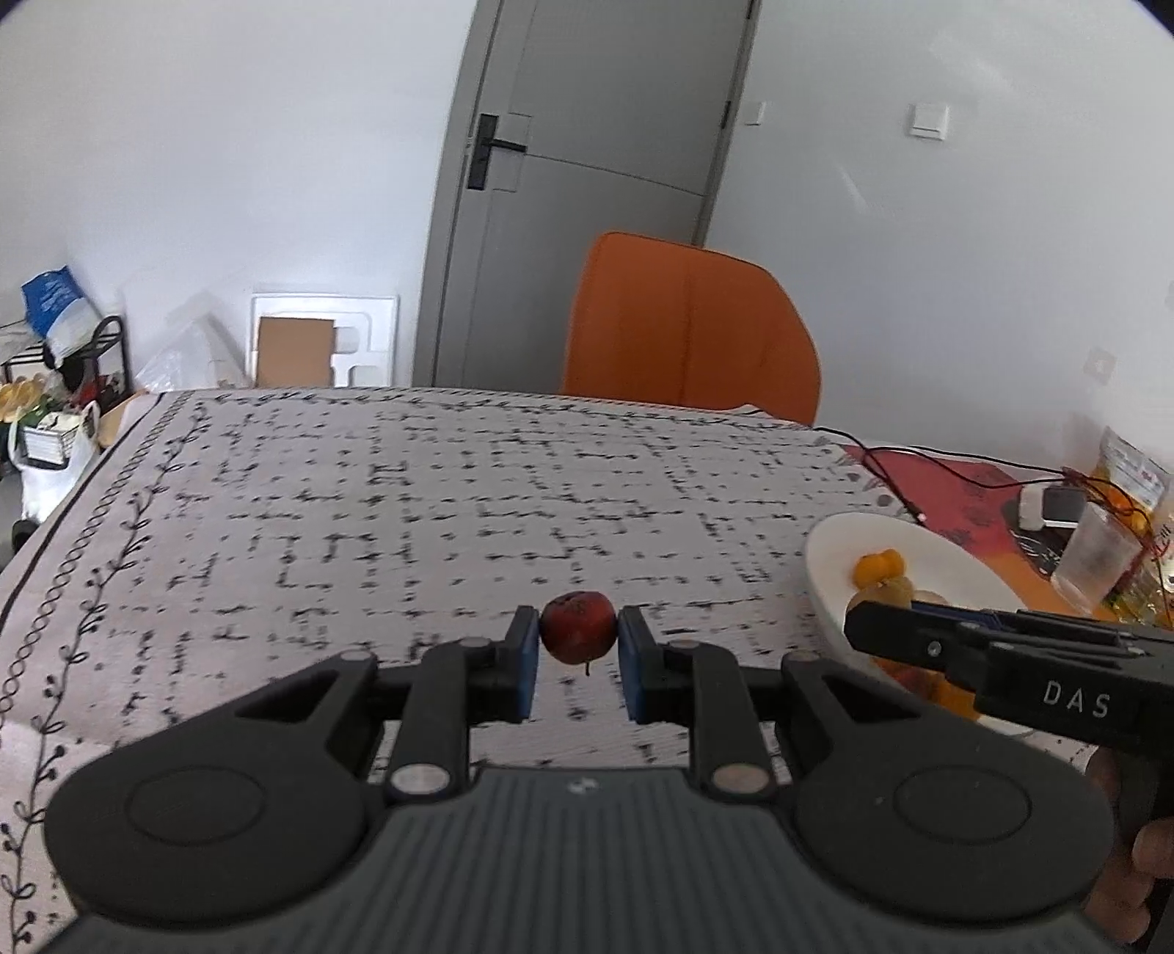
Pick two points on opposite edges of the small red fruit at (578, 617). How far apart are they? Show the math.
Real span: about 1.9 cm
Opposite edges: (578, 591), (578, 664)
Span in pixels = 664 - 591 = 73 px
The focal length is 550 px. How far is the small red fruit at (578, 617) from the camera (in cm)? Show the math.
Depth = focal length * real span / span in pixels = 550 * 1.9 / 73 = 14.3 cm
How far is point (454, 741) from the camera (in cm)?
6.8
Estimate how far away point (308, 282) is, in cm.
139.1
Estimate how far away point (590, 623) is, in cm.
13.6
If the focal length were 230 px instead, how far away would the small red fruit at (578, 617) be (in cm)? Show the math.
Depth = focal length * real span / span in pixels = 230 * 1.9 / 73 = 6.0 cm
